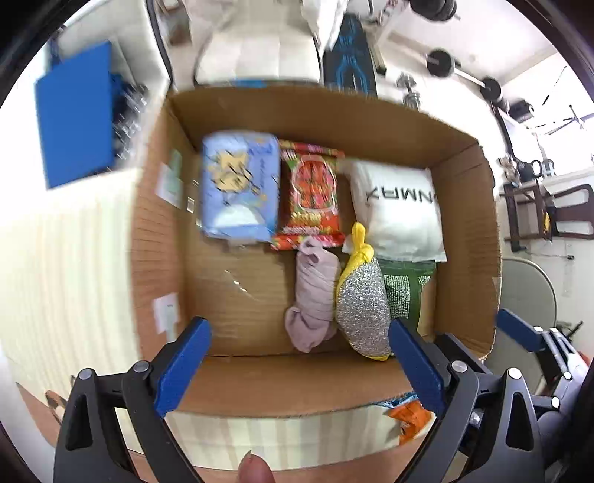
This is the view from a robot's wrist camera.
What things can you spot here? Cardboard box, blue pack with a cartoon animal, red snack bag, white pack, green pack, rolled mauve cloth, silver and yellow scrubber, dumbbells, wooden chair, gripper fingers
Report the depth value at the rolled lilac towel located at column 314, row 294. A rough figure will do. 21 cm
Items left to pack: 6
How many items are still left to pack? 6 items
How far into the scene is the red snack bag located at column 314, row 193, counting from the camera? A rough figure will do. 22 cm
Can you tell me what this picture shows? A robot's two black and blue gripper fingers reach over an open cardboard box holding several packs and cloth-like items, with exercise weights and furniture in the room behind.
